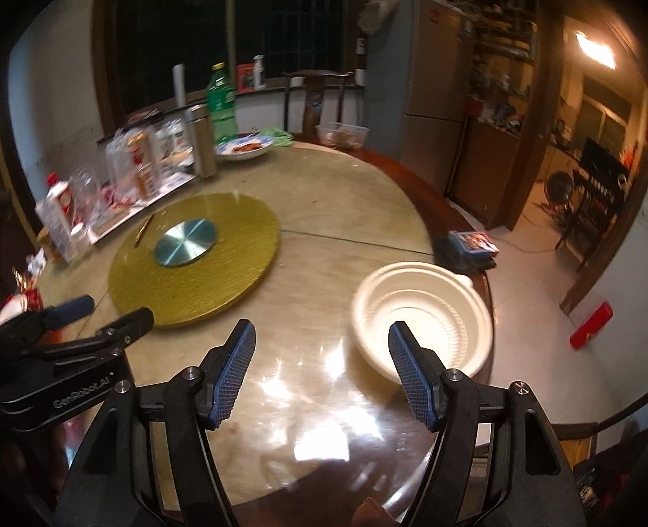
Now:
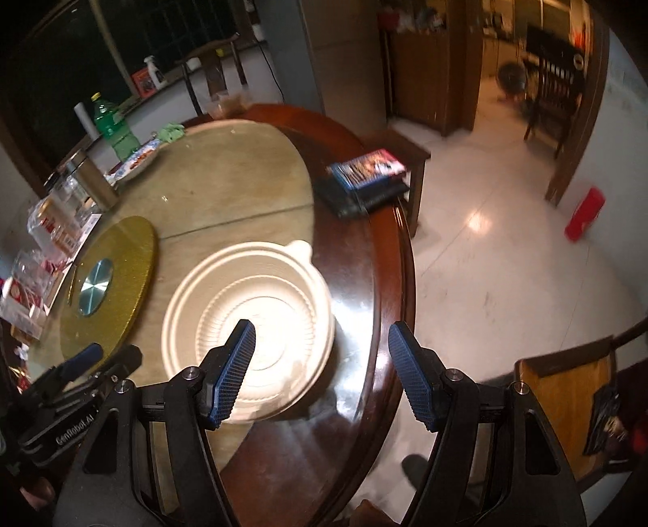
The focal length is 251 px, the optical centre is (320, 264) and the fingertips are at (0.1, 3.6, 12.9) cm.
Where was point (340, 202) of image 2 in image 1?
[456, 260]
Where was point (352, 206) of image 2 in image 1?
[464, 266]
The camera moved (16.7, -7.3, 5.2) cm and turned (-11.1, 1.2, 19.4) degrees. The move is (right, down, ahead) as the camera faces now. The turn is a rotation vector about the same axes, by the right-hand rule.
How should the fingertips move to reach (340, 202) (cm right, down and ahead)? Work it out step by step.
Match in image 1: (456, 260)
Lens distortion: too large to triangulate
Depth by eye ≈ 31.5 cm
Right of the camera ≈ 2.5 cm
Down from the camera ≈ -8.0 cm
Offset = (right, down, depth) − fingertips = (2.5, -8.0, 31.5) − (0.1, 3.6, 12.9) = (2.4, -11.6, 18.6) cm
If I closed now, would that point be between the fingertips? no
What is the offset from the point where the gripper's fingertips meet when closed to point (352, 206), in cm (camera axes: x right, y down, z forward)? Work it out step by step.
Match in image 1: (464, 266)
Lens distortion: too large to triangulate
Depth by eye ≈ 30.7 cm
Right of the camera = (x − centre x) × depth ÷ focal length = (352 − 320) × 30.7 ÷ 251 = 3.9 cm
Down from the camera = (y − centre y) × depth ÷ focal length = (206 − 264) × 30.7 ÷ 251 = -7.1 cm
Offset = (right, down, depth) − fingertips = (3.9, -7.1, 30.7) − (0.1, 3.6, 12.9) = (3.8, -10.7, 17.8) cm
If I closed now, would that point be between the fingertips? no
